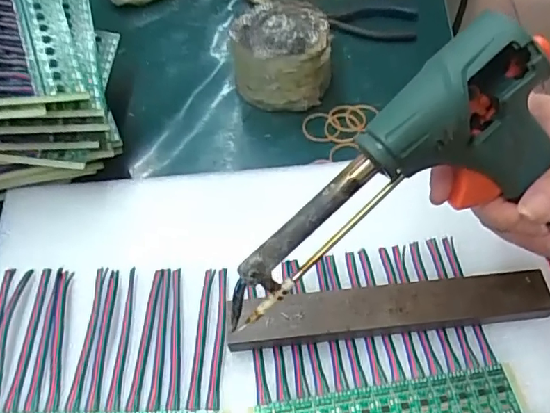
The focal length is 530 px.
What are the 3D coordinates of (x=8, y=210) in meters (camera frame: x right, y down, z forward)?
(-0.202, 0.003, 0.419)

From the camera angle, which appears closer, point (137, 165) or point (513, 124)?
point (513, 124)

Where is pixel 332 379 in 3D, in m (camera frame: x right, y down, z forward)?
(0.036, 0.108, 0.326)

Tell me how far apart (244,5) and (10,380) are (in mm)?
407

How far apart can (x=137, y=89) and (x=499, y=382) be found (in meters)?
0.39

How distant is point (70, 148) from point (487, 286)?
30.3cm

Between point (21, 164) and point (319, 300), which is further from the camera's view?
point (21, 164)

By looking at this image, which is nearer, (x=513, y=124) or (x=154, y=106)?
(x=513, y=124)

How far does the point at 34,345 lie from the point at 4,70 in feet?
0.58

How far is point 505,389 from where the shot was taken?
314 millimetres

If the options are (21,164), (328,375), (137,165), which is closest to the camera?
(328,375)

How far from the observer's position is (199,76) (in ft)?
1.67

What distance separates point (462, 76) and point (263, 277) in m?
0.13

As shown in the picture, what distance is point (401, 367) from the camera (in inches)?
12.91

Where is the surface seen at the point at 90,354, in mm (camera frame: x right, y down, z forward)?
(-118, 95, 348)

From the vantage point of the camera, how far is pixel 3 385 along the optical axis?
1.094 feet

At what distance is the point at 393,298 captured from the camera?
1.104 feet

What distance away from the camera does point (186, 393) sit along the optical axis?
1.071ft

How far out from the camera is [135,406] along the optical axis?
322 millimetres

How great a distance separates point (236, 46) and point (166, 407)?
279 mm

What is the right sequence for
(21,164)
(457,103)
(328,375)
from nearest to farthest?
1. (457,103)
2. (328,375)
3. (21,164)

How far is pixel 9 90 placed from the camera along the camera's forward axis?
0.34 metres

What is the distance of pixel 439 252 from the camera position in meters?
0.38
